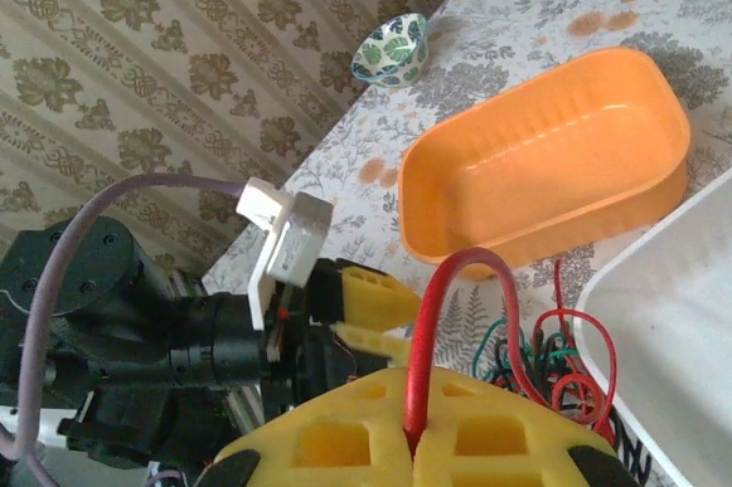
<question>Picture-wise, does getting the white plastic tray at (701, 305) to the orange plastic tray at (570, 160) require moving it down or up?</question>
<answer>up</answer>
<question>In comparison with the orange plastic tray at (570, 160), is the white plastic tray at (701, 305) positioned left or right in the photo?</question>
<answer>right</answer>
